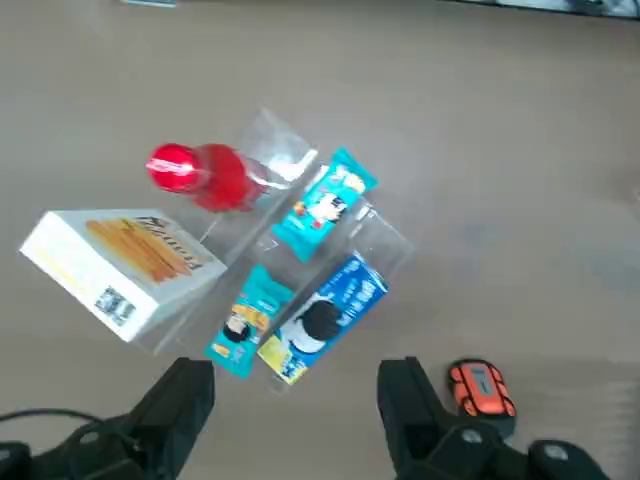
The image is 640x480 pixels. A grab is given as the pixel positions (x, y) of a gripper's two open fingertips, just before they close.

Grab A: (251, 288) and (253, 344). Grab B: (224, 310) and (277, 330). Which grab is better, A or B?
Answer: B

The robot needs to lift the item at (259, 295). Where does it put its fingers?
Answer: [[228, 302], [276, 331]]

